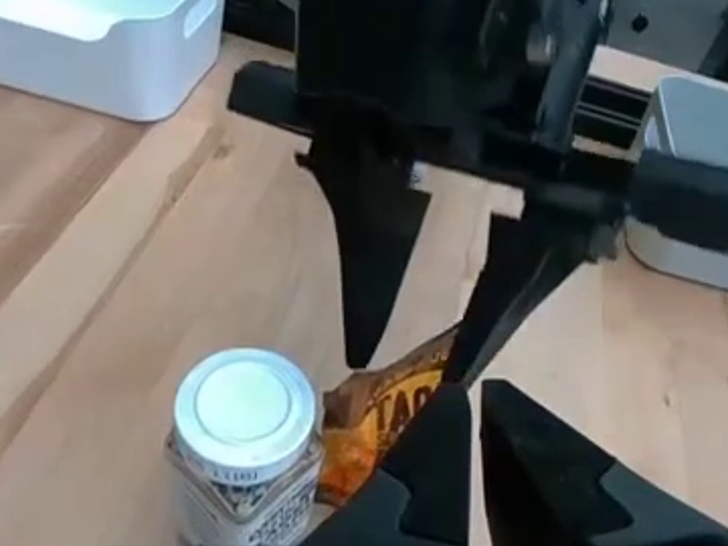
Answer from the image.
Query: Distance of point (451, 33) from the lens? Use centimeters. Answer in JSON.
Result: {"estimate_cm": 15}
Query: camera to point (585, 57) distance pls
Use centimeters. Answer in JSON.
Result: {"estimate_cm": 20}
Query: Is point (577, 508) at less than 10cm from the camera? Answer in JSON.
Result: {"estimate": true}
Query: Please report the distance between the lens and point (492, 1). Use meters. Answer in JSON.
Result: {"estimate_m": 0.15}
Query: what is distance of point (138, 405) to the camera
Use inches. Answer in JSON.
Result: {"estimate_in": 13}
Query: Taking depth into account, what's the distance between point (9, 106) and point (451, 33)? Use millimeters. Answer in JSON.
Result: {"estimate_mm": 406}
